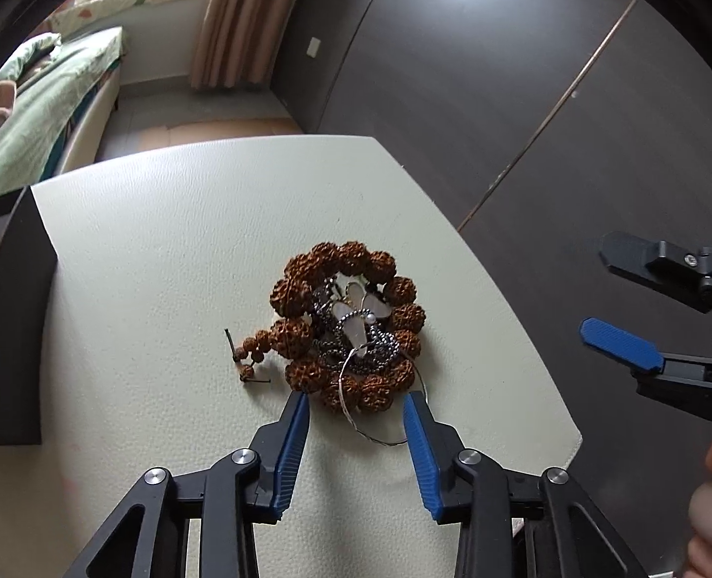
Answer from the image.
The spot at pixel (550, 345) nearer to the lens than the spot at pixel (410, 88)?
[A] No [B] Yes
[B] Yes
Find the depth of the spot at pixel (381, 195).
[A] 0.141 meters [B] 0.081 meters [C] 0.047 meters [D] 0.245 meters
[D] 0.245 meters
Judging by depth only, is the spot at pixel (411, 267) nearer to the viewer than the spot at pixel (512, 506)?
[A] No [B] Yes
[A] No
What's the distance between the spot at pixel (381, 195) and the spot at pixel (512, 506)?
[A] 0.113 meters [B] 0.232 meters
[B] 0.232 meters
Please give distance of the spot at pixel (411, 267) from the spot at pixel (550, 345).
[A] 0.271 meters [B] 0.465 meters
[B] 0.465 meters
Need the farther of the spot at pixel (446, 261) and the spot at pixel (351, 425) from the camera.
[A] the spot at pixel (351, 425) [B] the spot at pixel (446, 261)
[B] the spot at pixel (446, 261)
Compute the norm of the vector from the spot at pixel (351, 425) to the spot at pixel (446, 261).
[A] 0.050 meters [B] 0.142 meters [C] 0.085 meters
[B] 0.142 meters
